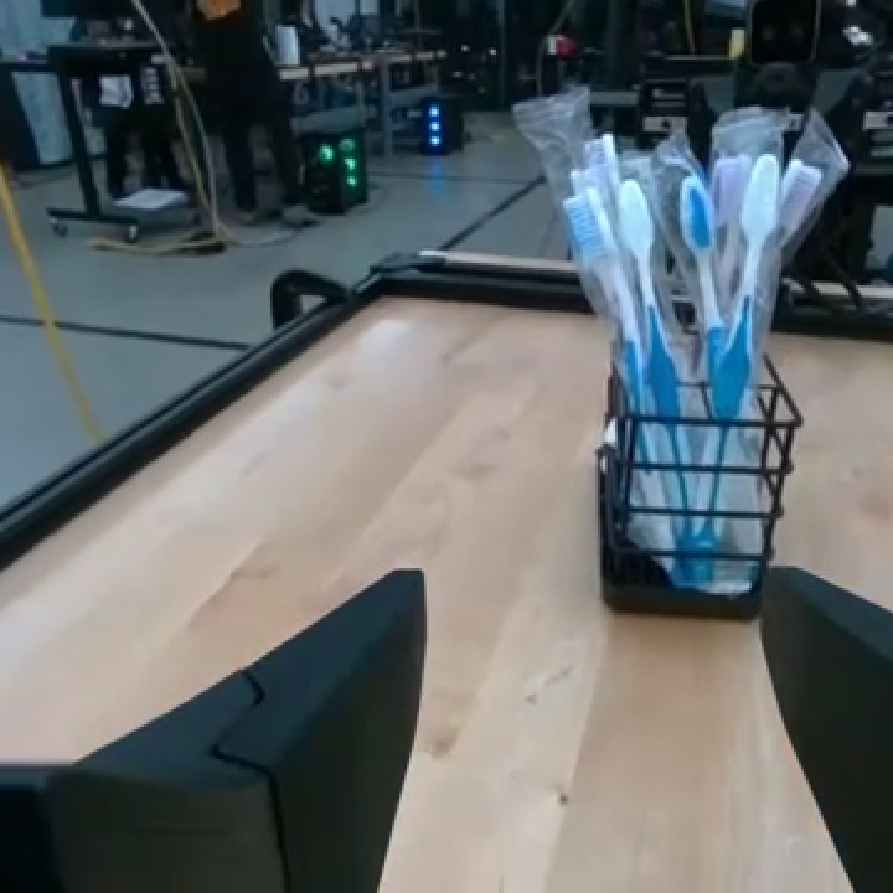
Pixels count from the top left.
Query: How far are the gripper fingertips from the toothbrush at 638,231?
[A] 252 mm
[B] 553 mm
[C] 115 mm
Result: [A]
